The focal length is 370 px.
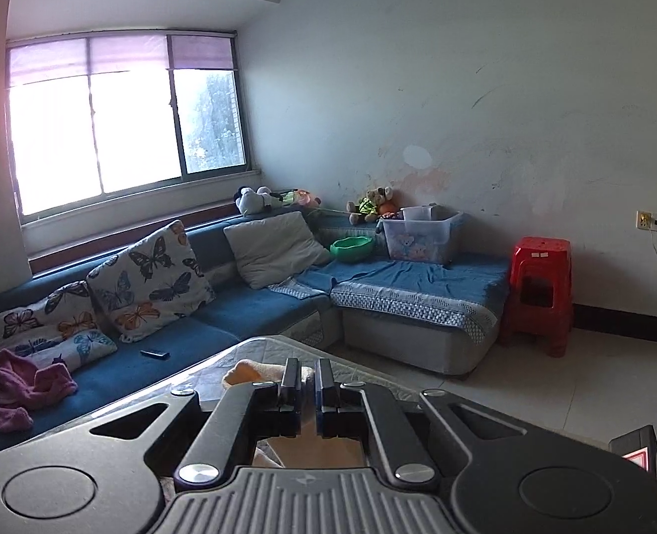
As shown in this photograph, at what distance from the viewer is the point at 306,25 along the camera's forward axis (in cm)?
226.7

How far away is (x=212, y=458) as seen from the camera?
0.063 metres

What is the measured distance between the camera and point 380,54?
6.575ft

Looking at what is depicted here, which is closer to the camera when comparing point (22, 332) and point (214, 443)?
point (214, 443)

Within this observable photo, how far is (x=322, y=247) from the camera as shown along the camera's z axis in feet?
7.546

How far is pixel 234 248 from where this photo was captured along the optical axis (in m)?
2.131

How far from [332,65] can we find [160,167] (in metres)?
1.507

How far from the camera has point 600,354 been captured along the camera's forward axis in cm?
145.0

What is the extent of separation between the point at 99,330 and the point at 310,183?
1.845 meters

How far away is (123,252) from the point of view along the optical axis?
1.641 m

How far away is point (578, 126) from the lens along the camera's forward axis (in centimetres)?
141.6

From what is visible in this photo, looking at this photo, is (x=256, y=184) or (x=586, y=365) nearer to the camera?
(x=586, y=365)

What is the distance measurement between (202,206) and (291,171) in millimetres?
752

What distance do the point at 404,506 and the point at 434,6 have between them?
2311mm

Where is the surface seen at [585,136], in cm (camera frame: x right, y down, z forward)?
(127.4, -64.8, 140.8)

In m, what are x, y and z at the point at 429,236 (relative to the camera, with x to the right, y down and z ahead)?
(0.547, -0.166, 1.932)

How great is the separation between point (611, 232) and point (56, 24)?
3614 mm

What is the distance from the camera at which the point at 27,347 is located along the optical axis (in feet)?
3.867

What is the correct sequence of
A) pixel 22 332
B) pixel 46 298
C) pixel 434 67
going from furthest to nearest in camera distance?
pixel 434 67 → pixel 46 298 → pixel 22 332

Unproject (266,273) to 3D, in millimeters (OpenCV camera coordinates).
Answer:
(-354, 38, 2087)

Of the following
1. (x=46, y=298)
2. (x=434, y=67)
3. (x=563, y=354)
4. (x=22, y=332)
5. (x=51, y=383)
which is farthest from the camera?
(x=434, y=67)

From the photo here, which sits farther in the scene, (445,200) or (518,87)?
(445,200)

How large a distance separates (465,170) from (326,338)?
1192mm
